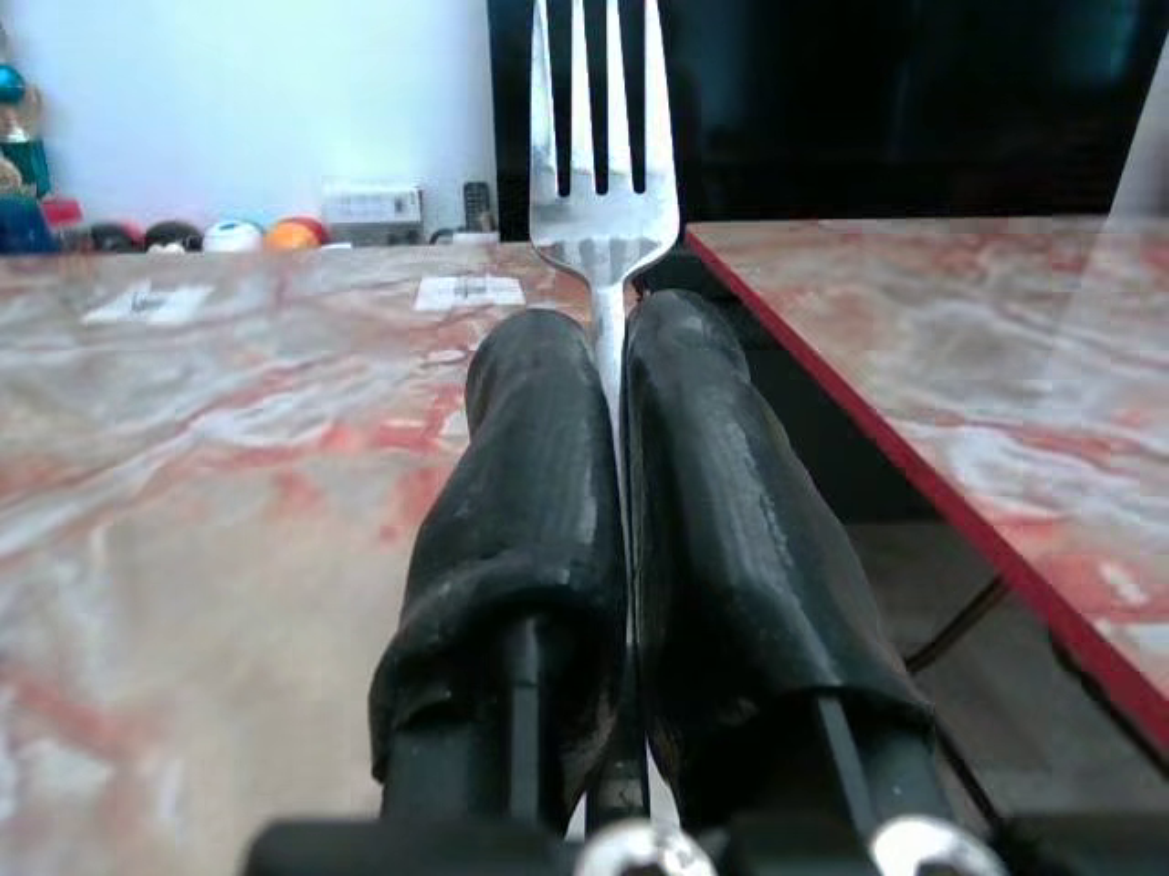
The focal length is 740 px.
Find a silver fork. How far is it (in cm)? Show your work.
Position in the image: (603, 238)
Edge pixels: (530, 232), (678, 232)
Size in pixels = 678 − 530 = 148 px
Physical size ≈ 2.3 cm
Distance from the camera = focal length × physical size / size in pixels = 740 × 2.3 / 148 = 11.5 cm
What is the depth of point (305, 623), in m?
0.295
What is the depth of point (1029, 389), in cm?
46.7
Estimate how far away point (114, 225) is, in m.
1.129
